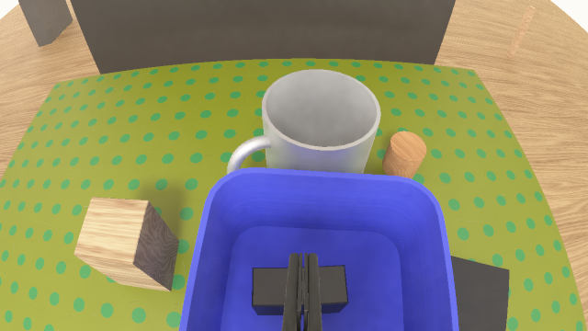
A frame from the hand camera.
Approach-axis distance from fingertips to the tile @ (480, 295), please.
7.7 centimeters
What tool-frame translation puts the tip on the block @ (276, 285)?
1.9 centimeters left, 4.4 centimeters down, 4.8 centimeters forward
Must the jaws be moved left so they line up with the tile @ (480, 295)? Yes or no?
No
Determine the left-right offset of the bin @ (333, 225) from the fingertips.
2.6 centimeters right
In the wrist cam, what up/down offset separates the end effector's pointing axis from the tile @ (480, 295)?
9.0 centimeters down
